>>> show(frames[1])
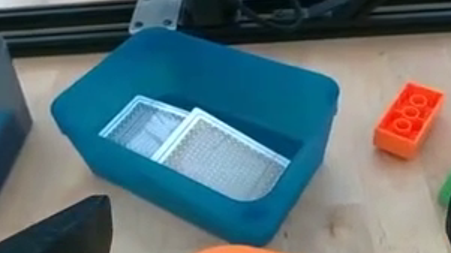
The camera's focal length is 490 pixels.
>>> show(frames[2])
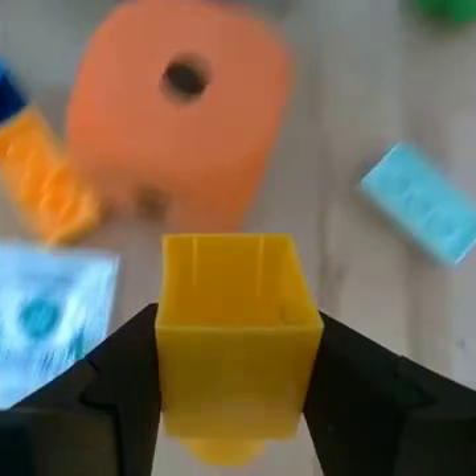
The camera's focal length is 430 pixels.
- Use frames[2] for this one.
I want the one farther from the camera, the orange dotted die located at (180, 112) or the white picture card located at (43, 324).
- the white picture card
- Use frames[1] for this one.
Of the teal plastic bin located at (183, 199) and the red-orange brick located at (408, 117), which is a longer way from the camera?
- the red-orange brick
